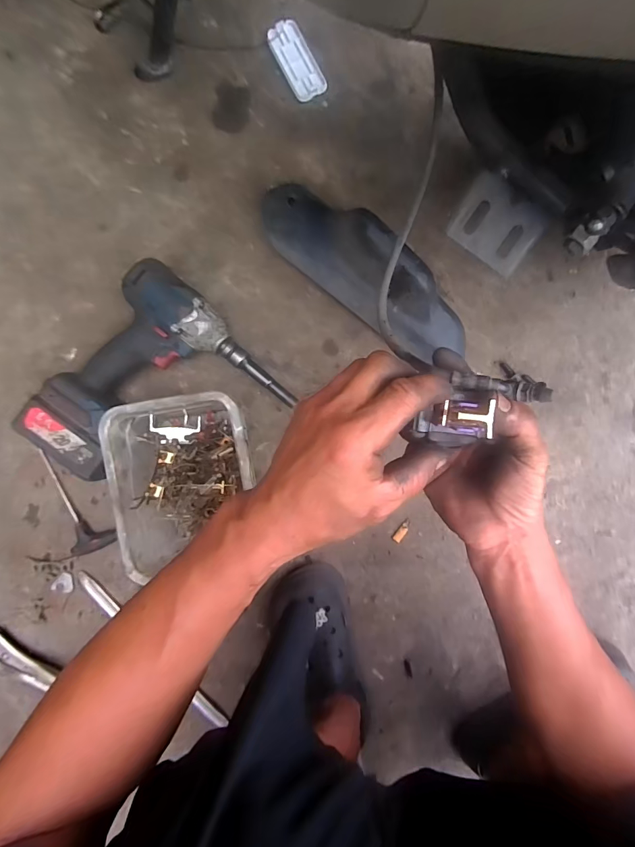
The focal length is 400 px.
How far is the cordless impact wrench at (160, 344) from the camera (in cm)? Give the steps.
Edge pixels: (213, 307), (74, 475)
Real span across the line of sight ≈ 26.4 cm
Span in pixels = √((213 − 74)² + (475 − 307)²) = 218 px
Depth = focal length × real span / span in pixels = 400 × 26.4 / 218 = 48.4 cm
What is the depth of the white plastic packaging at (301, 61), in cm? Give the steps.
Edge pixels: (276, 22), (316, 98)
Real span across the line of sight ≈ 10.9 cm
Span in pixels = √((316 − 276)² + (98 − 22)²) = 86 px
Depth = focal length × real span / span in pixels = 400 × 10.9 / 86 = 50.7 cm
